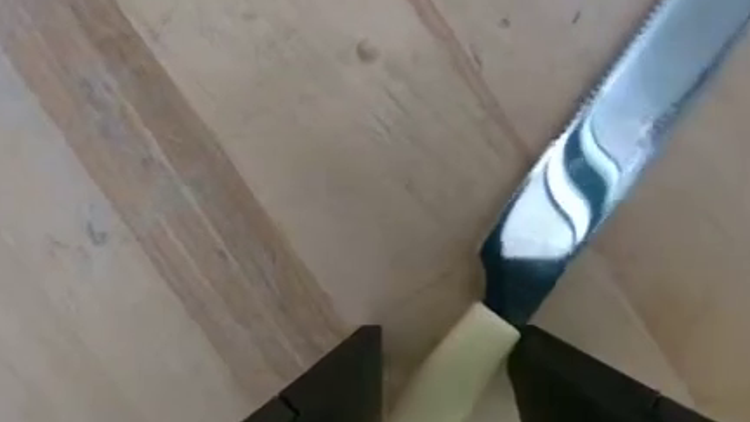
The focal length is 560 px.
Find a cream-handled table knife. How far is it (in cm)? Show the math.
Position in the image: (580, 197)
Edge pixels: (517, 191), (584, 240)
Size in pixels = sqrt((584 - 517)**2 + (240 - 191)**2) = 83 px
Physical size ~ 1.4 cm
Depth = focal length * physical size / size in pixels = 560 * 1.4 / 83 = 9.4 cm
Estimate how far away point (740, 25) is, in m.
0.089
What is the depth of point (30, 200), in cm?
9.4
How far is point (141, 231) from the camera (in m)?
0.095
